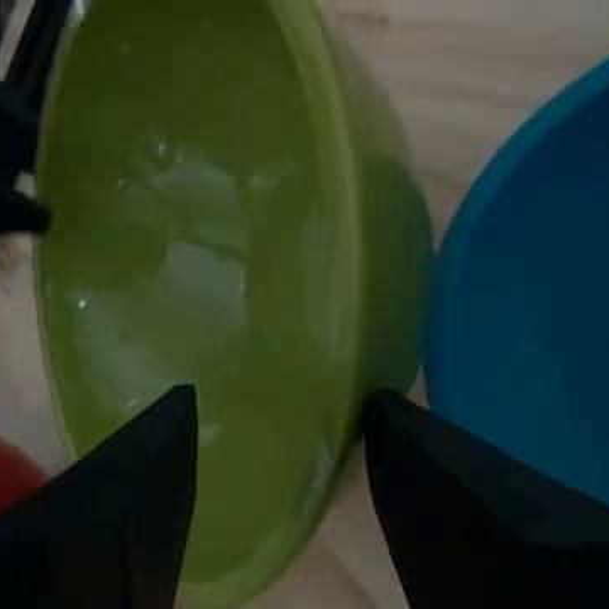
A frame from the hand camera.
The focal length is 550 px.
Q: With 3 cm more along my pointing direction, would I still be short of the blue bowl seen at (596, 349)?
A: Yes
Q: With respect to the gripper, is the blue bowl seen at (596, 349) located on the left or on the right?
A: Right
